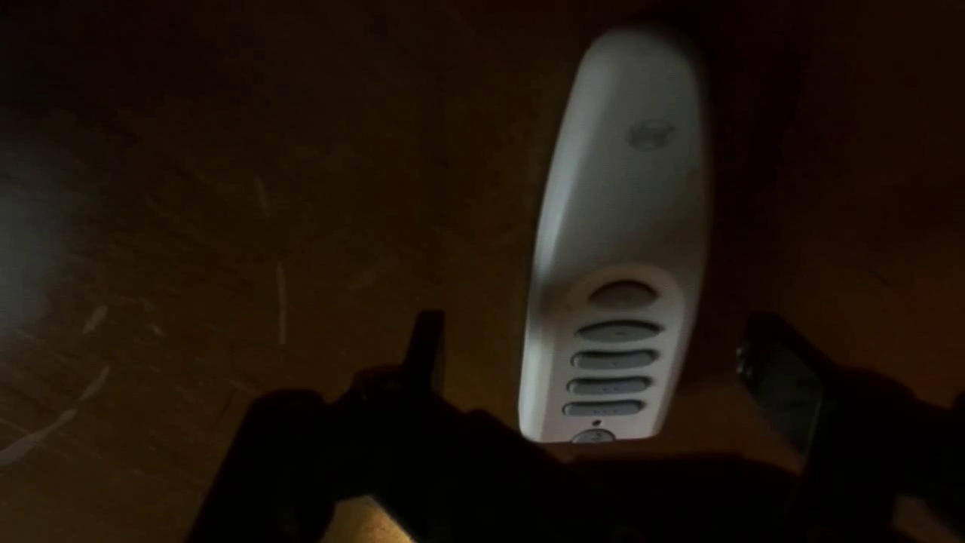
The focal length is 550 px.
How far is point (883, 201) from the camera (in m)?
0.19
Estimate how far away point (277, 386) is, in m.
0.20
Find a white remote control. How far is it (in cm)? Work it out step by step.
Pixel: (624, 219)
Opposite edges: (538, 226), (707, 248)
Size in the image = sqrt((707 - 538)^2 + (248 - 226)^2) = 170 px
True size ≈ 4.9 cm
Distance from the camera = focal length * true size / size in the image = 550 * 4.9 / 170 = 15.9 cm
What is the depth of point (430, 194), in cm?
17.0
